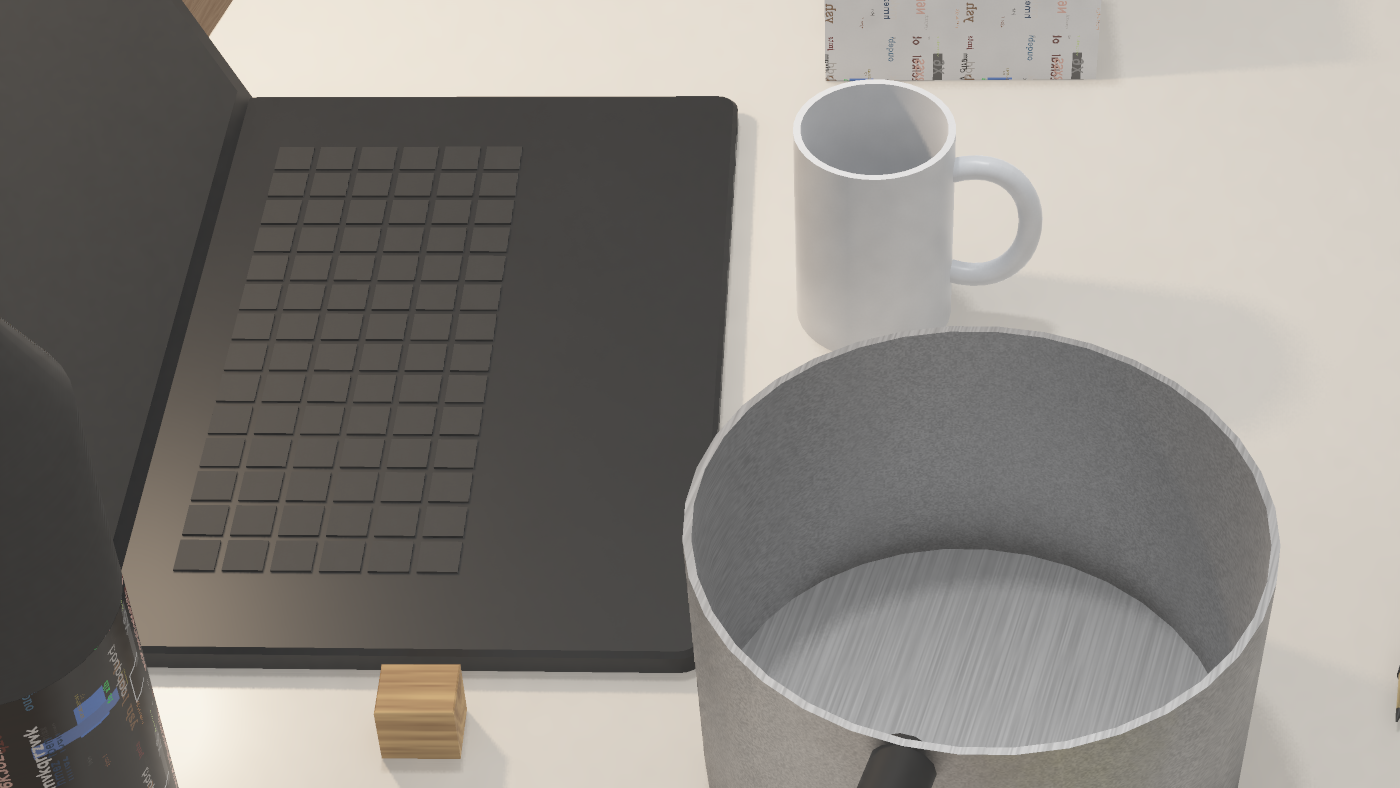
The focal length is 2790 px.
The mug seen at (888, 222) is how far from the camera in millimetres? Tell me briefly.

Estimated at 1121 millimeters.

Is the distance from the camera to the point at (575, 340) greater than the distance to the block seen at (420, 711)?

yep

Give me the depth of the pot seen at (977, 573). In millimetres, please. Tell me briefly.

Close to 1076 millimeters.

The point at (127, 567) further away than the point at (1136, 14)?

nope

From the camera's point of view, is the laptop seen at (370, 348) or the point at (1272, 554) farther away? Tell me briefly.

The laptop seen at (370, 348).

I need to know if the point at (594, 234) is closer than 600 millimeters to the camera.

nope

